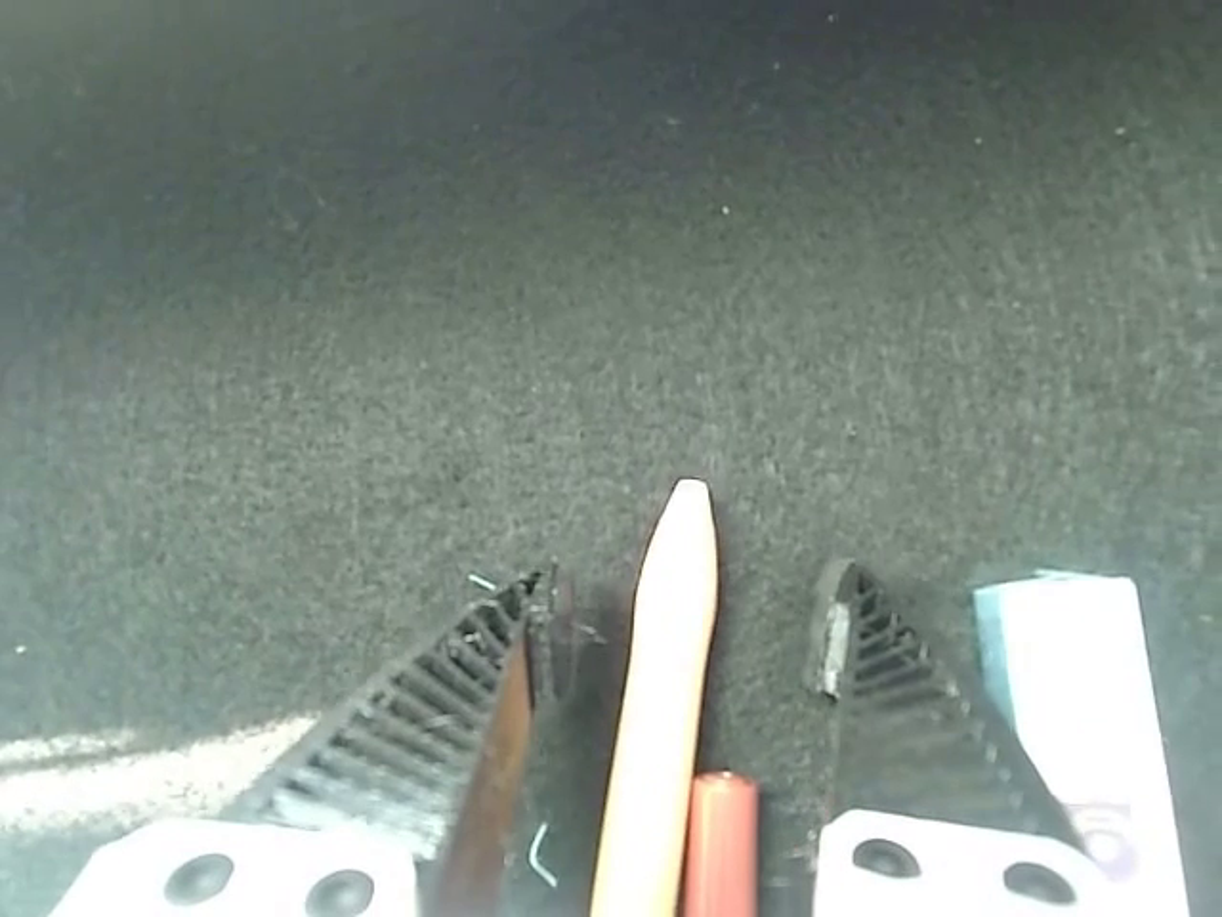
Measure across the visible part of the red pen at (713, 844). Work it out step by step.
Physical size ≈ 1.0 cm
Opposite edges: (687, 844), (756, 845)
Apparent size = √((756 − 687)² + (845 − 844)²) = 69 px
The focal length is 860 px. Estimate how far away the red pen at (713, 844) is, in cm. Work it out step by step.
Depth = focal length × physical size ÷ apparent size = 860 × 1.0 ÷ 69 = 12.5 cm
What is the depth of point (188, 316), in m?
0.169
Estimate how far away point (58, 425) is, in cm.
16.8
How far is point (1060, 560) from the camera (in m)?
0.136
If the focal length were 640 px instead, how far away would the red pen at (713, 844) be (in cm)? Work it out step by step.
Depth = focal length × physical size ÷ apparent size = 640 × 1.0 ÷ 69 = 9.3 cm
